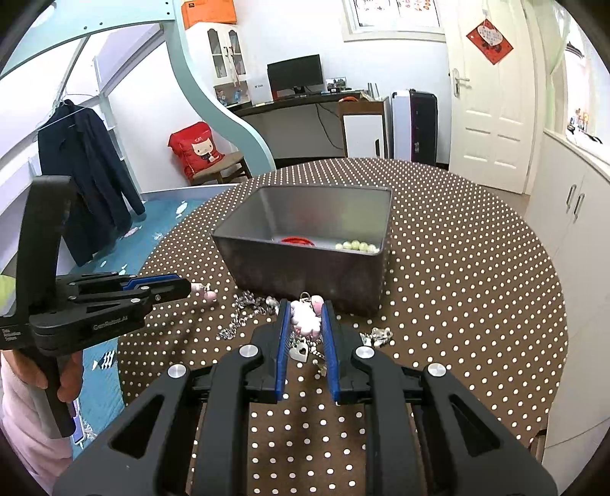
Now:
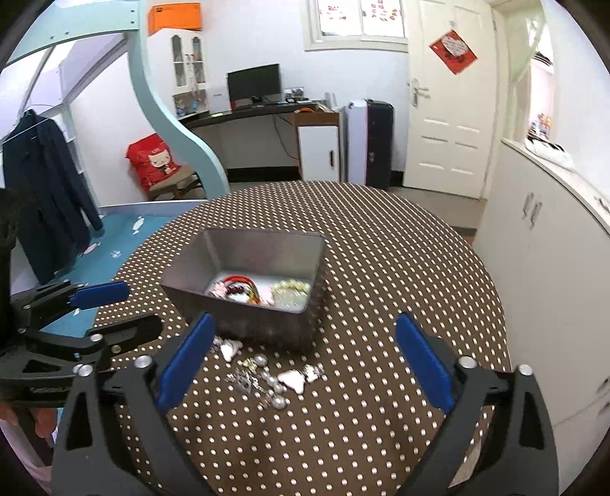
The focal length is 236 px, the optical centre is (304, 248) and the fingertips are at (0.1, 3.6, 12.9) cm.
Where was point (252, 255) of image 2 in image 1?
[312, 215]
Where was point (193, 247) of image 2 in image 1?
[248, 206]
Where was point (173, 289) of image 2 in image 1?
[228, 240]
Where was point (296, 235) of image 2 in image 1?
[361, 190]
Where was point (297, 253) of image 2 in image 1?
[362, 209]
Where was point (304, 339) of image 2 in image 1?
[374, 297]
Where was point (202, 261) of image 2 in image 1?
[257, 222]
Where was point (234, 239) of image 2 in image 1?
[293, 198]
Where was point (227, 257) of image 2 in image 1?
[284, 219]
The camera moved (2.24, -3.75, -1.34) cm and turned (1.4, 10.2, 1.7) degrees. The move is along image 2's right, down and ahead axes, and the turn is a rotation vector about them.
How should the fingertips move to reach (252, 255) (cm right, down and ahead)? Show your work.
In image 1: (312, 215)
Lens distortion: small
With the camera's turn undone = (312, 215) rotated by (-1.4, -10.2, -1.7) degrees = (269, 221)
Parallax in y = 221 - 255 = -34 px
Pixels from centre = 221 - 248 = -27 px
Depth = (focal length · move down - pixels from centre · move ahead) / parallax = (236 · (-3.75) - (-27) · (-1.34)) / (-34) = (-885 - 36.18) / (-34) = -921.18 / (-34) = 27.1 cm
Right of the camera = (x - centre x) · depth / focal length = (252 - 304) · 27.1 / 236 = -6.0 cm
Down from the camera = (y - centre y) · depth / focal length = (255 - 248) · 27.1 / 236 = 0.8 cm
Offset = (right, down, depth) - fingertips = (-6.0, 0.8, 27.1) - (0.1, 3.6, 12.9) = (-6.1, -2.8, 14.2) cm
Between the fingers? no
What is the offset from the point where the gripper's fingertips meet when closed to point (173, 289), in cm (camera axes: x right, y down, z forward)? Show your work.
In image 1: (228, 240)
Lens distortion: too large to triangulate
Depth by eye ≈ 18.9 cm
Right of the camera ≈ -12.0 cm
Down from the camera ≈ 3.8 cm
Offset = (right, down, depth) - fingertips = (-12.0, 3.8, 18.9) - (0.1, 3.6, 12.9) = (-12.1, 0.2, 6.0) cm
Between the fingers? no
